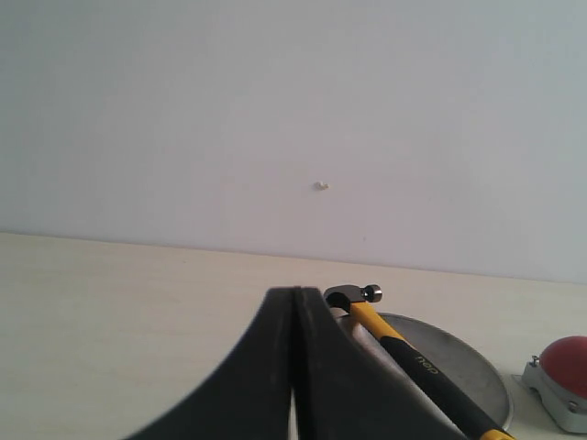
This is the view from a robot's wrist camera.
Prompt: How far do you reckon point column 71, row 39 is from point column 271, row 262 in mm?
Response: around 401 millimeters

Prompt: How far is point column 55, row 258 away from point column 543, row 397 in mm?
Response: around 603 millimeters

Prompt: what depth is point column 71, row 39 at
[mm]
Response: around 565 millimeters

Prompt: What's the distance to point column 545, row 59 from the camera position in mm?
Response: around 645 millimeters

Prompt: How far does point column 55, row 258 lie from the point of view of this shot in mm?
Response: around 602 millimeters

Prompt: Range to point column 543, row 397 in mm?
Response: around 477 millimeters

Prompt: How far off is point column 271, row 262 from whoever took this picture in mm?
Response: around 690 millimeters

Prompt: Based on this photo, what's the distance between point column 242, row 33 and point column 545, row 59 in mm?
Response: around 426 millimeters

